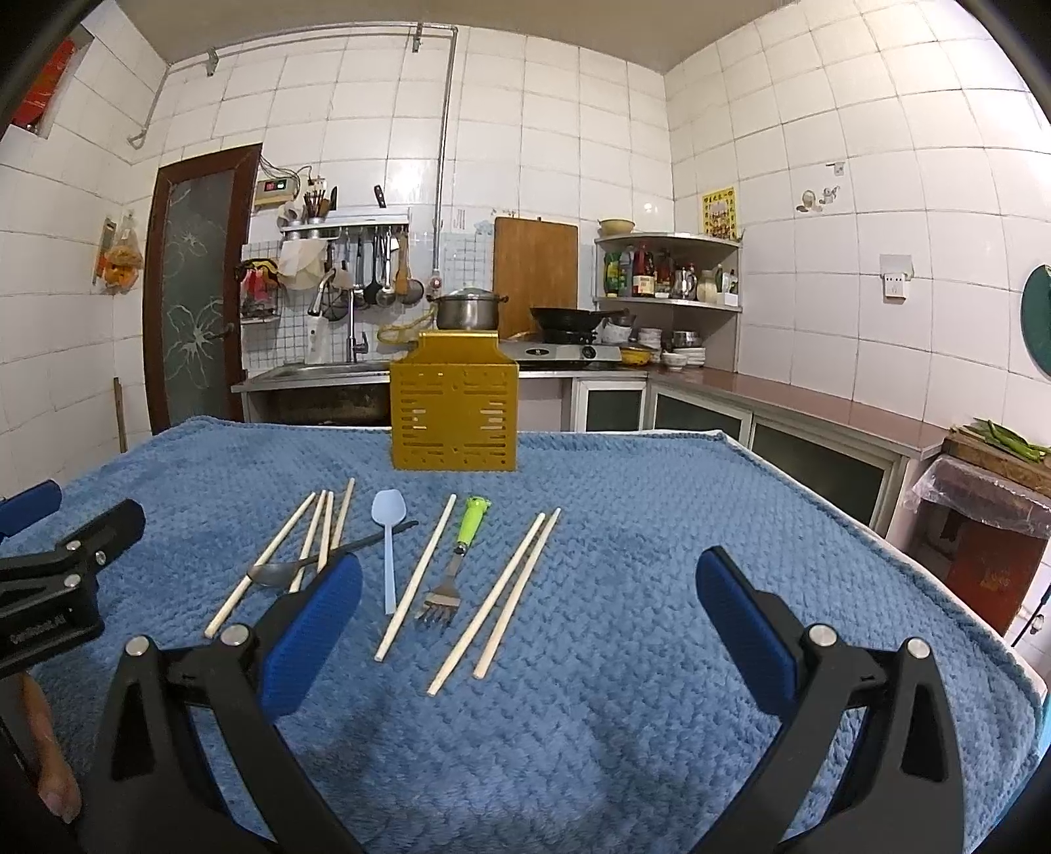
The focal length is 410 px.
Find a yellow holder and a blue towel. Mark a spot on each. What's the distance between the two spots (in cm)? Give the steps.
Yellow holder: at (454, 389), depth ≈ 46.5 cm
Blue towel: at (615, 728), depth ≈ 15.9 cm
Offset across the image ≈ 23.5 cm
Depth offset = 46.5 − 15.9 = 30.6 cm
Total distance = √(offset across the image² + depth offset²) = √(23.5² + 30.6²) = 38.6 cm
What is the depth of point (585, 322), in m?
1.60
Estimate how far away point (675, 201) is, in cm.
201.0
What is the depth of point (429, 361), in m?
0.53
